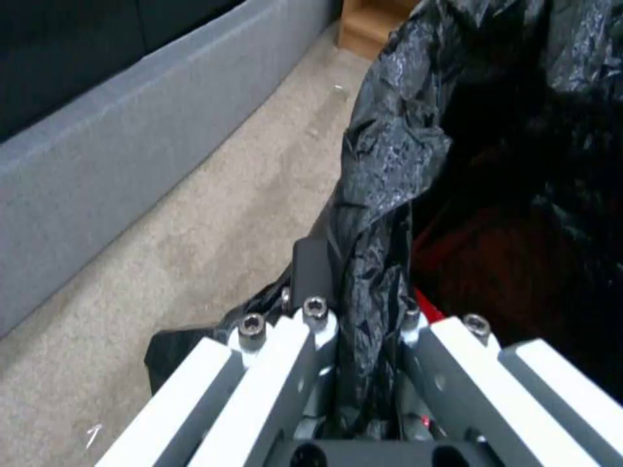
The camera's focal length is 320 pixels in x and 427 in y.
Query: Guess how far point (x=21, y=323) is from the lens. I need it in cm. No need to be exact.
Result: 43 centimetres
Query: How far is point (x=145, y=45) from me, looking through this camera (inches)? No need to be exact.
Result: 19 inches
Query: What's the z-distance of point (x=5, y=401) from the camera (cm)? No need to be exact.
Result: 39 centimetres
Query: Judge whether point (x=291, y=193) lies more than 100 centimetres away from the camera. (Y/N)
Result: N
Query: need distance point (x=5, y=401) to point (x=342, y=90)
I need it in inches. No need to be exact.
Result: 33 inches
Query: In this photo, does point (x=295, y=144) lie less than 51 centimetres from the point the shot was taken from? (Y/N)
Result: N
